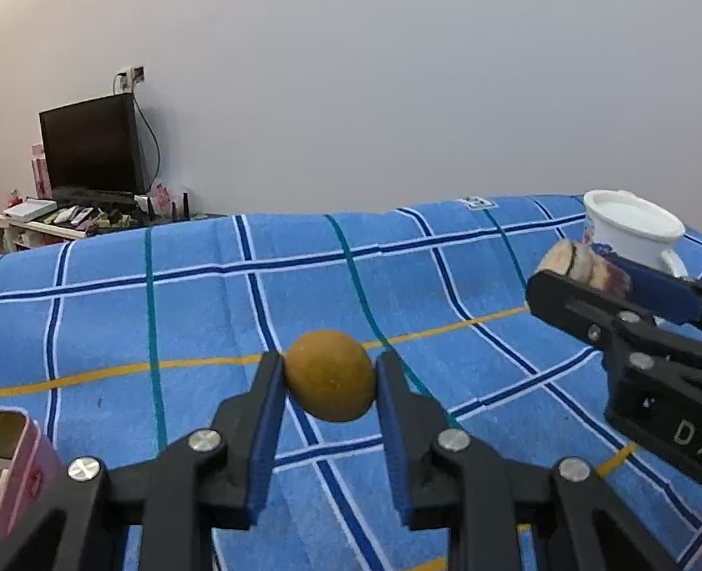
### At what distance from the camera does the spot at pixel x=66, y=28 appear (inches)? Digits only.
54

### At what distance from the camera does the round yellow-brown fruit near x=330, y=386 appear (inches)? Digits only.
4

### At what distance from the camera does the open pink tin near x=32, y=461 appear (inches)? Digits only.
5

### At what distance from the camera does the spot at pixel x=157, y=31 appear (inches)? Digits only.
49

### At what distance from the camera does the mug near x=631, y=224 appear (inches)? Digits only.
10

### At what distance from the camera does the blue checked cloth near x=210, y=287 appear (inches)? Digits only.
11

